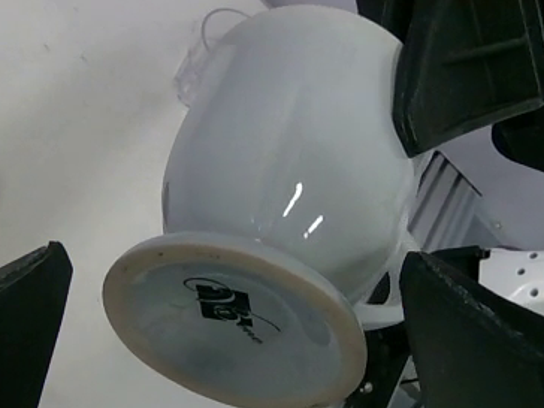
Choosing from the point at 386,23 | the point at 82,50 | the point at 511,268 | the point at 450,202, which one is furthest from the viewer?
the point at 450,202

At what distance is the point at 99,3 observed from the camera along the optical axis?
0.610m

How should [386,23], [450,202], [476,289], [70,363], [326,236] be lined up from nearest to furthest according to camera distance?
[476,289] < [326,236] < [386,23] < [70,363] < [450,202]

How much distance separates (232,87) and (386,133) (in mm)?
44

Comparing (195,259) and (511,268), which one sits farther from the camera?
(511,268)

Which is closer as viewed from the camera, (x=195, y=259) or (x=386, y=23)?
(x=195, y=259)

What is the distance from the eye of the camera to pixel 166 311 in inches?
5.69

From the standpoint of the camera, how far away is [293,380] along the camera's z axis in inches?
5.76

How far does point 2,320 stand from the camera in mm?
111

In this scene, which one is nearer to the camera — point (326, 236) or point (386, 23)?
point (326, 236)

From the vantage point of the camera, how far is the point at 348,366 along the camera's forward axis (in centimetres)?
13.5

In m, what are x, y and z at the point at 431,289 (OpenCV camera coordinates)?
(0.034, 0.018, 0.127)

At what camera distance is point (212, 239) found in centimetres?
12.2

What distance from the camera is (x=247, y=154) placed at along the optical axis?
0.474ft

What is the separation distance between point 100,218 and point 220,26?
0.980 feet

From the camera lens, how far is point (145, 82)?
0.604 m

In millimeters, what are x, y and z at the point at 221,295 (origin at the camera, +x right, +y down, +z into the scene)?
(-12, 22, 139)

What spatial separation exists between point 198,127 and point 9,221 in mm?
378

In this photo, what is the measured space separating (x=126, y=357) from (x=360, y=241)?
0.389 m

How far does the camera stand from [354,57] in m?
0.165

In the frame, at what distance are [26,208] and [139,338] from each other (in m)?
0.383

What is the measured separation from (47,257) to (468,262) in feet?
1.554

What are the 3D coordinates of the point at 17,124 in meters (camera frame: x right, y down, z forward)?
(-0.226, -0.070, 0.511)
